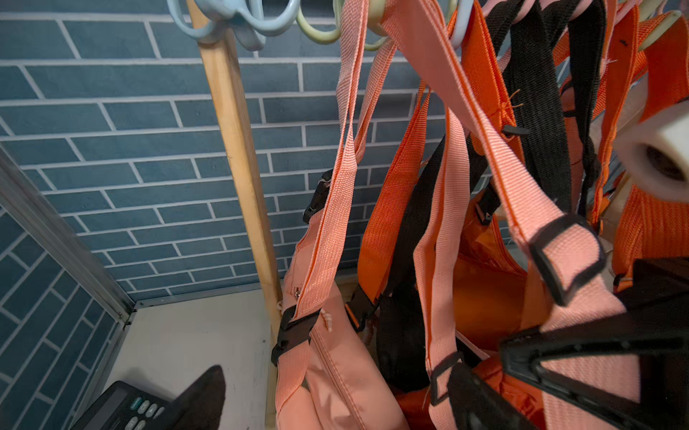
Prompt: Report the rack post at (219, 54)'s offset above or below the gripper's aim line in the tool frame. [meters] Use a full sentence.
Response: The up/down move of the end effector in its own frame that lines it up with the rack post at (219, 54) is 0.114 meters up.

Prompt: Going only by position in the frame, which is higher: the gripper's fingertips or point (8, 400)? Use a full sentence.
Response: In the frame, the gripper's fingertips appear higher than point (8, 400).

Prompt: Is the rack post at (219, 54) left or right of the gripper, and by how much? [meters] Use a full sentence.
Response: Compared with the fingertips, the rack post at (219, 54) sits off to the side by 0.081 meters left.

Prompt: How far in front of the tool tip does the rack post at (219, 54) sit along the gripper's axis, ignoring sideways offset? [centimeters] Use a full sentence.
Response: For the fingertips to be even with the rack post at (219, 54), the arm must advance 13.7 centimeters.

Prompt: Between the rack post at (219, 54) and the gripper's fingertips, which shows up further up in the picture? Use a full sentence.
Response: In the picture, the rack post at (219, 54) appears further up.

